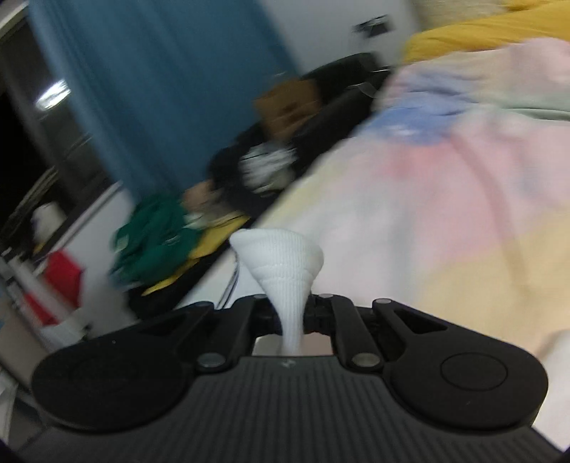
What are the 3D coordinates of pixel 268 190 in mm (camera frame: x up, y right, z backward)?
(129, -91, -1060)

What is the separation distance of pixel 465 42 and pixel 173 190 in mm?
1480

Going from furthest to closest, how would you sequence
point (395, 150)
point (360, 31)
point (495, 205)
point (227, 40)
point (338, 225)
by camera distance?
1. point (227, 40)
2. point (360, 31)
3. point (395, 150)
4. point (338, 225)
5. point (495, 205)

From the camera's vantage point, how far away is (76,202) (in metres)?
1.202

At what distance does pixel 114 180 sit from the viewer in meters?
1.231

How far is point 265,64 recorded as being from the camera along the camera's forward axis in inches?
58.80

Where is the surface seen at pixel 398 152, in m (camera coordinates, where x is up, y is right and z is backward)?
(0.130, 0.200, -0.459)

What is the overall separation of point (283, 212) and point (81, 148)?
1473 mm

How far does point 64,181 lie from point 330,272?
64.24 inches

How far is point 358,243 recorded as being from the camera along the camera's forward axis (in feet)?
1.127

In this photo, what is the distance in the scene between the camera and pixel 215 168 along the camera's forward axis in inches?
44.51

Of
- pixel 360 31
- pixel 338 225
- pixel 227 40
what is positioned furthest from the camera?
pixel 227 40

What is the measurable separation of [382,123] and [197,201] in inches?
38.12

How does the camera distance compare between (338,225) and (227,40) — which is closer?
(338,225)

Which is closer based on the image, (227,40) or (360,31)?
(360,31)

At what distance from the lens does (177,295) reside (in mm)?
909

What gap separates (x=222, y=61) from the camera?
134.2cm

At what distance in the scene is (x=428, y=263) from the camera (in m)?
0.271

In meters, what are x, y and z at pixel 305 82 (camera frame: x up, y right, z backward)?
(0.760, 0.080, -1.310)

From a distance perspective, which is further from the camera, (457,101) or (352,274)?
(457,101)

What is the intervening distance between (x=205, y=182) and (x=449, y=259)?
126.4cm

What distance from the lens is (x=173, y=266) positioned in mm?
952

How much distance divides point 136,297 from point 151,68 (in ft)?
3.893
